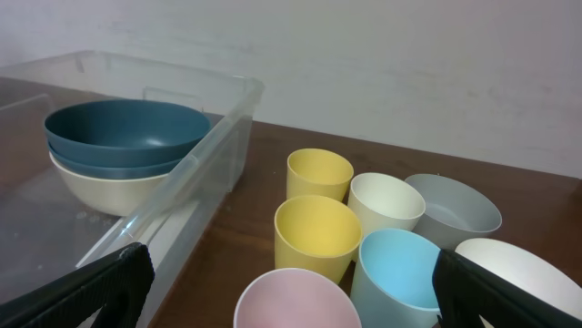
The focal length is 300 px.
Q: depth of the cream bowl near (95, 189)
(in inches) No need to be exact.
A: The cream bowl near (95, 189) sits about 11in away.
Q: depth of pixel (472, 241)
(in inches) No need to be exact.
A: Pixel (472, 241) sits about 12in away.
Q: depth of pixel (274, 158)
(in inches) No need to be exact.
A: Pixel (274, 158) sits about 20in away.
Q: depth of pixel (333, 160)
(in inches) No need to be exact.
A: Pixel (333, 160) sits about 14in away.
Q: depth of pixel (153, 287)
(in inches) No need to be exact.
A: Pixel (153, 287) sits about 10in away.
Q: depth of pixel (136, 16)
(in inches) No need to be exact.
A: Pixel (136, 16) sits about 22in away.
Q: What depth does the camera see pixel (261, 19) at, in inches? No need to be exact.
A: About 21in.
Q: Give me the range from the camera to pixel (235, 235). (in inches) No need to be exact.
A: It's roughly 13in from the lens.
